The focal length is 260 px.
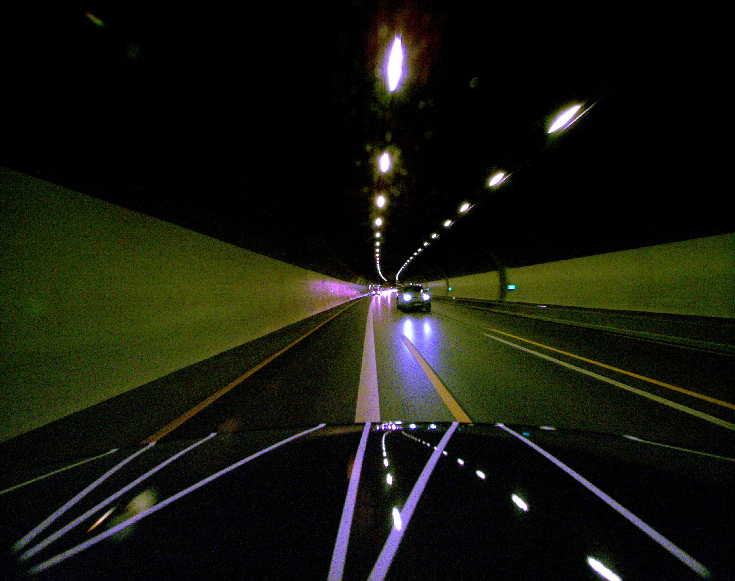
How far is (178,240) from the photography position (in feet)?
17.8

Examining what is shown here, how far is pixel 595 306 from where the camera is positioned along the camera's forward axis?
565 inches

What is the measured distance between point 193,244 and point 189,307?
56.9 inches

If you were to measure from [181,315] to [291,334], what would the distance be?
15.6ft

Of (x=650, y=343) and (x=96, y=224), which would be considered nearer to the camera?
(x=96, y=224)

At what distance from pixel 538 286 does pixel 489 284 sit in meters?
8.31

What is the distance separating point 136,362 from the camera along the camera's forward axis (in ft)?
14.8

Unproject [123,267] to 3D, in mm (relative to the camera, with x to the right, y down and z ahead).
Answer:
(-4160, -428, 4374)

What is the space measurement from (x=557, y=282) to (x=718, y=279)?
8222mm

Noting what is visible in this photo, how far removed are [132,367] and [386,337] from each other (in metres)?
6.59

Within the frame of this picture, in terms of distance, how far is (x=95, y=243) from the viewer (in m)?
3.88

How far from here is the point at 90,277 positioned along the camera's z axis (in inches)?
153

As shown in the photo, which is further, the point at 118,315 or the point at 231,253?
the point at 231,253

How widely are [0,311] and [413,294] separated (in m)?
18.1

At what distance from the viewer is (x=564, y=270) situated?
16.8 meters

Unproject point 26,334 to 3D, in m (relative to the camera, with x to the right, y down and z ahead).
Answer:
(-4.20, 0.50, 3.16)

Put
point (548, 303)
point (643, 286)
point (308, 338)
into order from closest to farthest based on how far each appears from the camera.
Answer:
point (308, 338), point (643, 286), point (548, 303)

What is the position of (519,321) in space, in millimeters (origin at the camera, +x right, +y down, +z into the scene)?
(7342, 1349, 12543)

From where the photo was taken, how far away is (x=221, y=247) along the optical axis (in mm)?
6861

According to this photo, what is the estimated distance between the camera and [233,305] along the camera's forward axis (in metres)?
7.94

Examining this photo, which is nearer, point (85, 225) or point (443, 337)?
point (85, 225)

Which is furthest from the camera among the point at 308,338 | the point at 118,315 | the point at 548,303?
the point at 548,303

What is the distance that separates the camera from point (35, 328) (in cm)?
326
